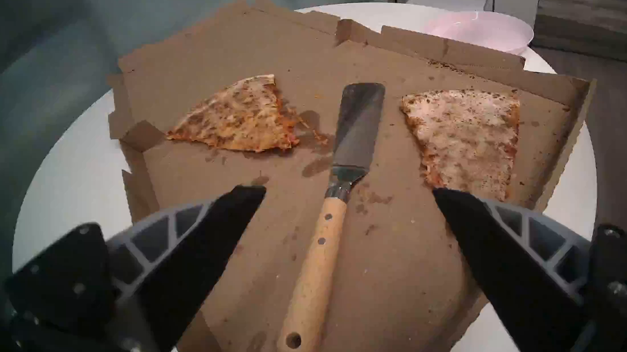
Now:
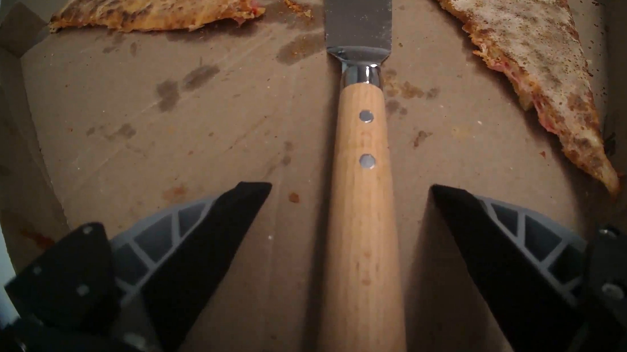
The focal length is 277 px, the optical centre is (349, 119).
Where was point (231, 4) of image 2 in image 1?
[279, 139]
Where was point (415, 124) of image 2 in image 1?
[370, 220]
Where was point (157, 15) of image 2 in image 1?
[238, 141]
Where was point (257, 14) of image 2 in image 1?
[293, 144]
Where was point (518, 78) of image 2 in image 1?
hidden
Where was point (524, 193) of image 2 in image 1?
[426, 270]
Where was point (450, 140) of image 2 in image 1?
[388, 232]
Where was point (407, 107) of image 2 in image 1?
[368, 209]
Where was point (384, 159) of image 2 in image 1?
[335, 240]
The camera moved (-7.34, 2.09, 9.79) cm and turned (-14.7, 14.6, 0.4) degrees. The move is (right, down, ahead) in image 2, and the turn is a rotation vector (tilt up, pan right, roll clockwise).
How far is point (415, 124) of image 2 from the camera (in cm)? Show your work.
Same point in image 1: (370, 220)
Lens distortion: small
Without the rotation = (370, 220) rotated by (14.7, -14.6, -0.4) degrees = (300, 145)
Parallax in x = 300 - 415 = -115 px
Pixels from centre = 300 - 349 = -49 px
Depth = (focal length · move right - pixels from centre · move ahead) / parallax = (277 · (-7.34) - (-49) · 9.79) / (-115) = (-2033.18 - (-479.71)) / (-115) = -1553.47 / (-115) = 13.5 cm
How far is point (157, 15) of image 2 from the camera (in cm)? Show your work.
Same point in image 1: (238, 141)
Lens distortion: too large to triangulate
Depth ≈ 17.0 cm
